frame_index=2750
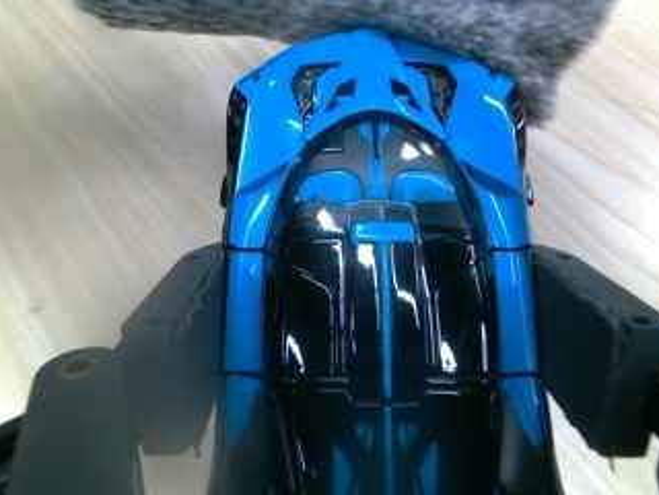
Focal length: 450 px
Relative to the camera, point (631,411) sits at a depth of 0.065m.
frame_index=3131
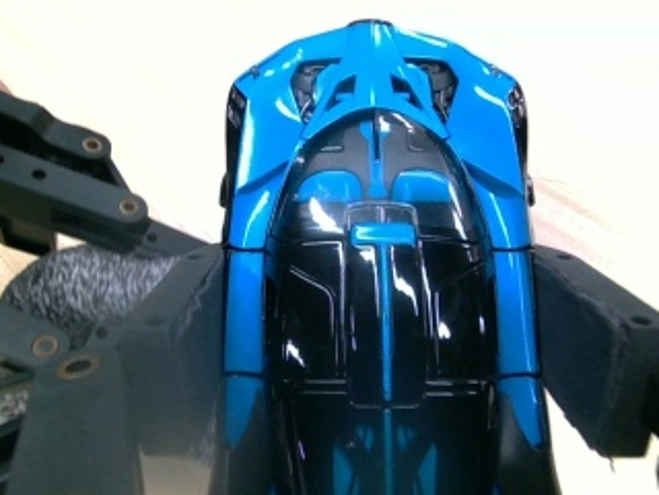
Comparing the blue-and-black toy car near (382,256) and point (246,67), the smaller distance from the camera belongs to the blue-and-black toy car near (382,256).
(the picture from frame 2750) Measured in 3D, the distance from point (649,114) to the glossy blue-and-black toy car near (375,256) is 0.199m.
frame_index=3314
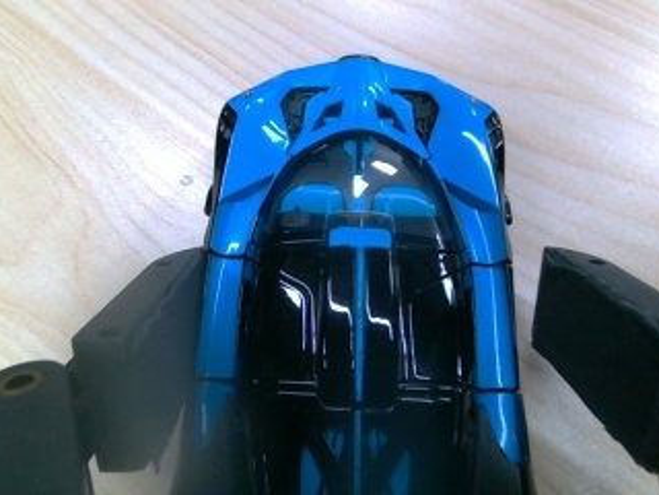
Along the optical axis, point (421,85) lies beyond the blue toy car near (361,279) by 0.024m.
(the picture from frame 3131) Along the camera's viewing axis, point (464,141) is 0.084m out.
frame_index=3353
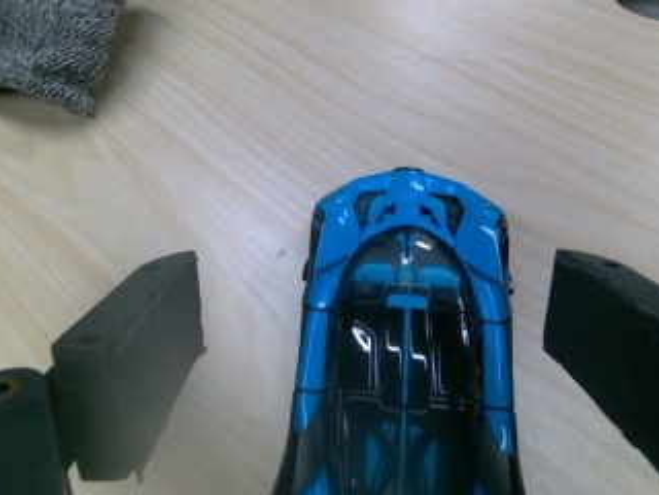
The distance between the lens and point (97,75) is 0.218m.
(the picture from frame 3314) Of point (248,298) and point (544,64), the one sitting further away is point (544,64).
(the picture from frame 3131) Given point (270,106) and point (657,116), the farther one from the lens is point (657,116).
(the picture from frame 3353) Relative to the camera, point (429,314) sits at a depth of 0.129m.
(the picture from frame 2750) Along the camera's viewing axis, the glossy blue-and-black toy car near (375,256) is 0.073m out.
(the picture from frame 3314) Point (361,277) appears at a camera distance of 0.073m.
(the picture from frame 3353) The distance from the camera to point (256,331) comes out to 0.164m.
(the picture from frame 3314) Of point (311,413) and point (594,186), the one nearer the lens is point (311,413).
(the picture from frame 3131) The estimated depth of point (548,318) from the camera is 0.078m.
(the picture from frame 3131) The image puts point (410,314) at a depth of 0.073m.
